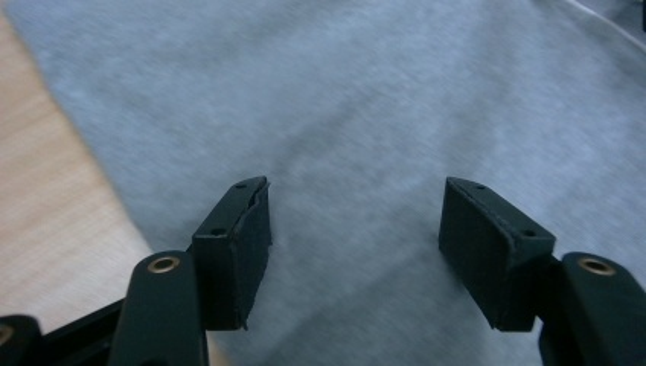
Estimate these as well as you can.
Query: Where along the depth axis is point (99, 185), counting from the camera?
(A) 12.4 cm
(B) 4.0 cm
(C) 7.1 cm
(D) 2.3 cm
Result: A
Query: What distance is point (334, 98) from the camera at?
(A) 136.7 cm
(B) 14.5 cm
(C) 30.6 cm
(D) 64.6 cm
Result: B
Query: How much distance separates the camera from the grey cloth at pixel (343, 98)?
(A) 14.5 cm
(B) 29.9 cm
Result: A
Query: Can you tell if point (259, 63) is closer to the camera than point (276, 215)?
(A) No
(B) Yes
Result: A
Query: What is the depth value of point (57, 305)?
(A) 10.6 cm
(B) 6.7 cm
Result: A
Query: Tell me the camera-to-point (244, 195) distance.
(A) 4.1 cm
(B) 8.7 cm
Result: B
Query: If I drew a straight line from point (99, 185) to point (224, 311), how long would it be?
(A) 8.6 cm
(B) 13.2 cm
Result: A
